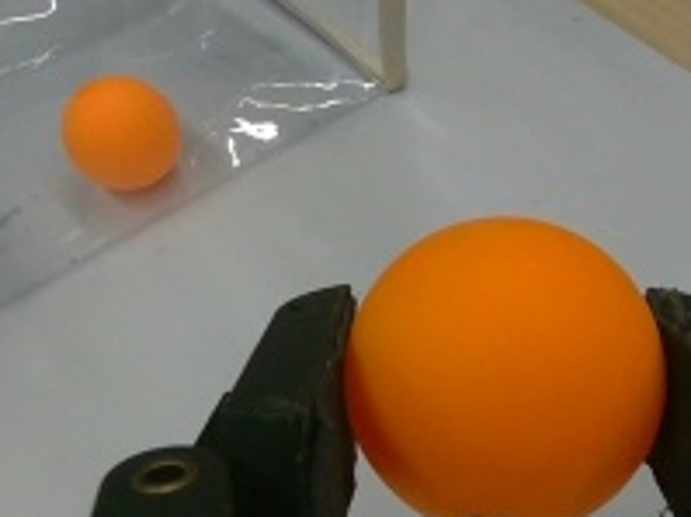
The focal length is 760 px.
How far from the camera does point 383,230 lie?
0.918 ft

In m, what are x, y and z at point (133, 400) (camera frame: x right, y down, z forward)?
(-0.065, 0.045, 0.244)

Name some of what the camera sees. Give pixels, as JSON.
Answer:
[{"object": "orange ball", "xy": [505, 373]}]

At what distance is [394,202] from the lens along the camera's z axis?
0.29m

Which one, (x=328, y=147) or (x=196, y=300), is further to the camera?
(x=328, y=147)

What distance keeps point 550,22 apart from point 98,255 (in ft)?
0.73

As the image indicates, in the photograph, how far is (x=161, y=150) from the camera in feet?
0.92

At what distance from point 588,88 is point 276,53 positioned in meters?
0.14

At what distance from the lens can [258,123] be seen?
31.7 cm

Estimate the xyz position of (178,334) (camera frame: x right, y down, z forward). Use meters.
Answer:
(-0.054, 0.026, 0.258)

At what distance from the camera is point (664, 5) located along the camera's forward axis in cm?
39.1

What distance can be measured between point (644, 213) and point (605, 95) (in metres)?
0.07

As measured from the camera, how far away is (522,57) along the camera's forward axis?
1.101ft

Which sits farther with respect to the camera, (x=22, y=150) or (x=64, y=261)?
(x=22, y=150)

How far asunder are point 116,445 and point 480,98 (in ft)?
0.65

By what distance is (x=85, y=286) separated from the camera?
271 mm

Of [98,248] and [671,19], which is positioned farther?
[671,19]

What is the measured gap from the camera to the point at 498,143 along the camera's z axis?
0.30 meters
